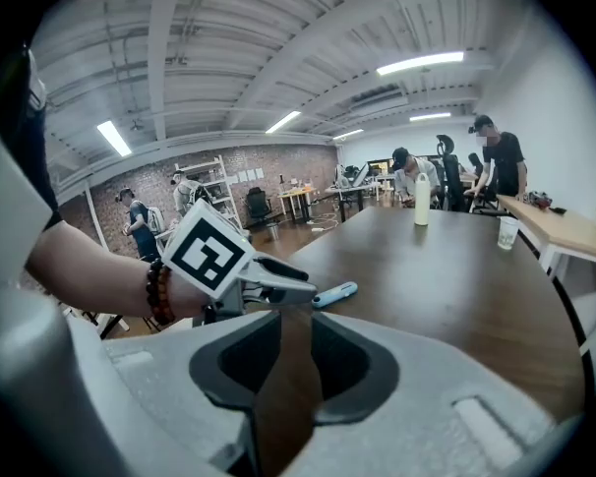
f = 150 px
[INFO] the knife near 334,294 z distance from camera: 29 centimetres
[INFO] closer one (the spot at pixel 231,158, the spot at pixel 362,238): The spot at pixel 362,238
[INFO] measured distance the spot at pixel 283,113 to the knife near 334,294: 438 centimetres
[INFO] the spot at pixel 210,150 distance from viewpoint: 305 centimetres
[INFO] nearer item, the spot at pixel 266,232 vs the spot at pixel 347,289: The spot at pixel 347,289
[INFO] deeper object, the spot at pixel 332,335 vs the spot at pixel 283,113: The spot at pixel 283,113
